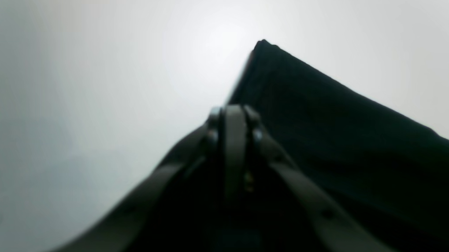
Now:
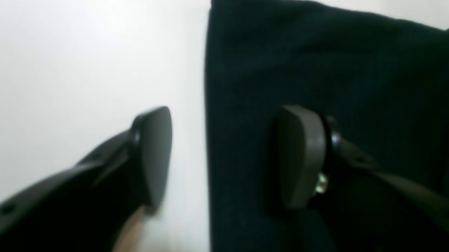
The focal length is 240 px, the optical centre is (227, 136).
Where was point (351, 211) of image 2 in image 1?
on the gripper
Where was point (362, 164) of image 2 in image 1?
on the gripper
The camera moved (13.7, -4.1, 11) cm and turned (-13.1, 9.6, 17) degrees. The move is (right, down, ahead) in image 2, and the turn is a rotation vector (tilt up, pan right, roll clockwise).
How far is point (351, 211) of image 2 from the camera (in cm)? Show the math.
Match in image 1: it moves with the camera, so can't triangulate
Estimated depth ≈ 7.8 cm
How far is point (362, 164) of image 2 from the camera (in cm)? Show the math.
Match in image 1: it moves with the camera, so can't triangulate
Estimated depth ≈ 7.5 cm
